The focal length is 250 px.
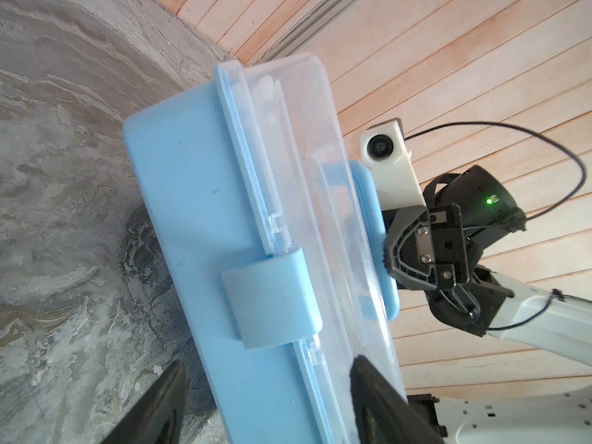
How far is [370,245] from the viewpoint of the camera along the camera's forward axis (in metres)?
0.187

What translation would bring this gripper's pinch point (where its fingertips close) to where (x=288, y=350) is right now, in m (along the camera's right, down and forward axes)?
(0.007, 0.013, 0.044)

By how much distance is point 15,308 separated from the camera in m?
0.130

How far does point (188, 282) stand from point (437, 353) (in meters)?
0.770

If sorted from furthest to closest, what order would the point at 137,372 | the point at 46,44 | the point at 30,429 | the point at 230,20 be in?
the point at 230,20, the point at 46,44, the point at 137,372, the point at 30,429

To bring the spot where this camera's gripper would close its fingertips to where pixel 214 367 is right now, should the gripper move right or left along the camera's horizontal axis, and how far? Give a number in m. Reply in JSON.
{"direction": "left", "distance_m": 0.037}

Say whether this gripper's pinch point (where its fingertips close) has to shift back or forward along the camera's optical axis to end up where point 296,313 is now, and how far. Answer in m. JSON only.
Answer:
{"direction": "forward", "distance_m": 0.036}

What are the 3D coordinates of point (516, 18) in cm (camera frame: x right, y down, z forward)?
(43.1, -37.6, 55.9)

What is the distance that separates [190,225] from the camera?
0.128 meters

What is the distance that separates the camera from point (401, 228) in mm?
204

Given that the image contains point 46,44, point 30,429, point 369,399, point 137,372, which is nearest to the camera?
point 369,399

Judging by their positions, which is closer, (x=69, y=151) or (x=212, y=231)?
(x=212, y=231)

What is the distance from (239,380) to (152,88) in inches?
12.89

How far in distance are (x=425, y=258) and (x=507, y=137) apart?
54.3cm

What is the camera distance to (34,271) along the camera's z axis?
143mm

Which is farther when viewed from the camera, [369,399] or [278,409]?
[278,409]

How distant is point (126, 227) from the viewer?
20.7 cm

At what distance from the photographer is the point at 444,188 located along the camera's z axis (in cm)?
29.3

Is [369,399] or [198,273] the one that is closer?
[369,399]

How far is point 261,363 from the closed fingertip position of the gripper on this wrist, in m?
0.051

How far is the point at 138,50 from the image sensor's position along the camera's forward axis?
30.0 cm

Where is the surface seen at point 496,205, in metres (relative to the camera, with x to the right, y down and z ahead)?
(0.193, -0.015, 0.268)

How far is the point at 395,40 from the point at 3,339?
782 mm

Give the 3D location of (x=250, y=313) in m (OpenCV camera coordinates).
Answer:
(-0.025, 0.046, 0.130)

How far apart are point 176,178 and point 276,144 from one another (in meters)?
0.055

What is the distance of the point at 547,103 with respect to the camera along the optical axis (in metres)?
0.567

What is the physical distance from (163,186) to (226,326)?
80 mm
